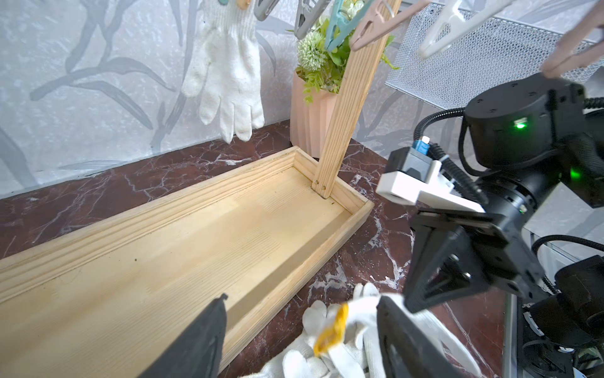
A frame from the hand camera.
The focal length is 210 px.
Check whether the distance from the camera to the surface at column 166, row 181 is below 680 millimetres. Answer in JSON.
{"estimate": true}
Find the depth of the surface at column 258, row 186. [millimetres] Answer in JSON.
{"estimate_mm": 472}
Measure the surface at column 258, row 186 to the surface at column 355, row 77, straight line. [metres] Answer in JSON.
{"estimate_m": 0.28}
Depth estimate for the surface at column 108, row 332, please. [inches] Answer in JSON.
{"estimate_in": 10}
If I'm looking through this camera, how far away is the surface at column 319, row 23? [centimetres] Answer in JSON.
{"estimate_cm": 42}
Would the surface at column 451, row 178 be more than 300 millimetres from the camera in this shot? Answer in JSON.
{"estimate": false}
